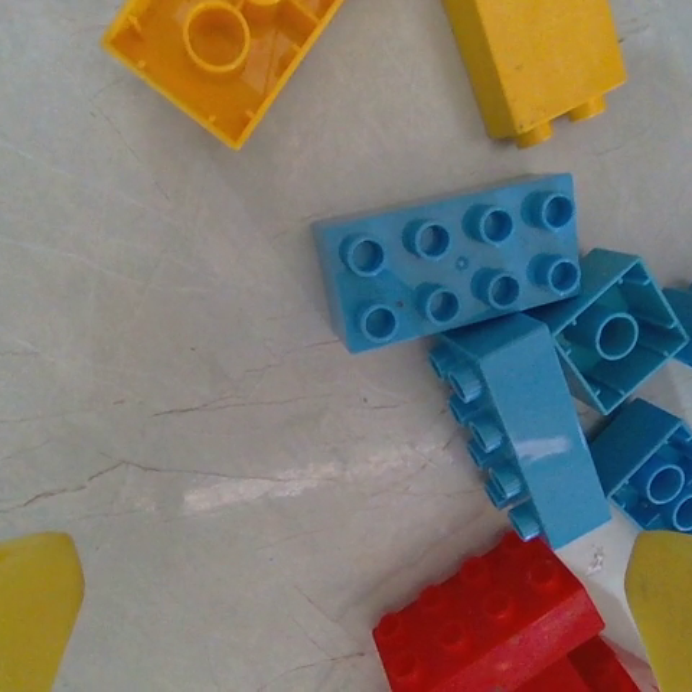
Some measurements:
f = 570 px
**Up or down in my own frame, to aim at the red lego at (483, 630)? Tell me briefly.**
Down.

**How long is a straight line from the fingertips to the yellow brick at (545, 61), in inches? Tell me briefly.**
About 4.7 in straight-line.

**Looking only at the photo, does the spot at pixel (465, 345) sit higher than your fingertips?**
Yes.

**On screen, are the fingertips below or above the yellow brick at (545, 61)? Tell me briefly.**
In the photo, the fingertips are below the yellow brick at (545, 61).

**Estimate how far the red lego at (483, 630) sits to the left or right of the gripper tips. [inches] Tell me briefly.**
Just about 1.5 in right.

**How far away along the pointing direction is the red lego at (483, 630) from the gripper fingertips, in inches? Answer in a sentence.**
It's 1.7 in.

